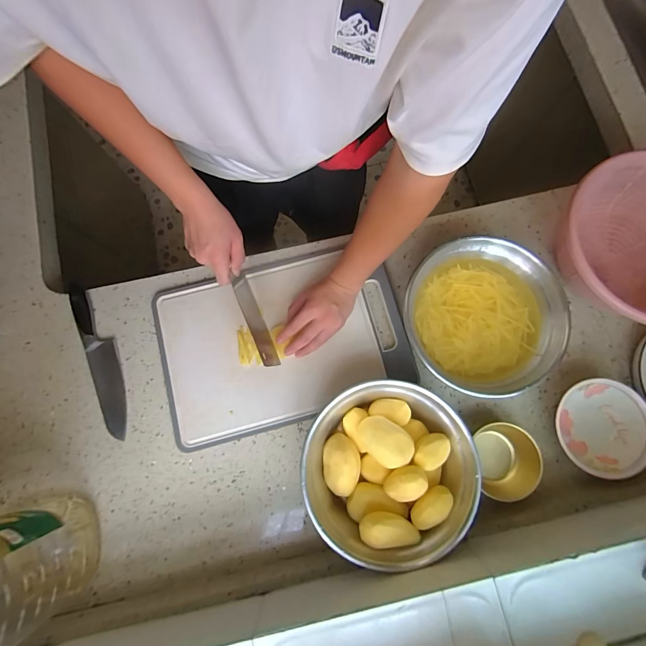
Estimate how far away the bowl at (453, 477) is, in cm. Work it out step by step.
Endpoints: (390, 380), (391, 573)
True size ~ 29.9 cm
Size in pixels = sqrt((391 - 390)**2 + (573 - 380)**2) = 193 px
Focal length ~ 340 px
Distance from the camera = focal length * true size / size in pixels = 340 * 29.9 / 193 = 52.7 cm
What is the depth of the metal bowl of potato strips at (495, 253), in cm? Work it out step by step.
Endpoints: (403, 317), (571, 317)
True size ~ 28.1 cm
Size in pixels = 571 - 403 = 168 px
Distance from the camera = focal length * true size / size in pixels = 340 * 28.1 / 168 = 56.9 cm
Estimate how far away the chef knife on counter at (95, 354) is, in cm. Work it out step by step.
Endpoints: (80, 286), (124, 440)
True size ~ 28.0 cm
Size in pixels = sqrt((124 - 80)**2 + (440 - 286)**2) = 160 px
Distance from the camera = focal length * true size / size in pixels = 340 * 28.0 / 160 = 59.5 cm
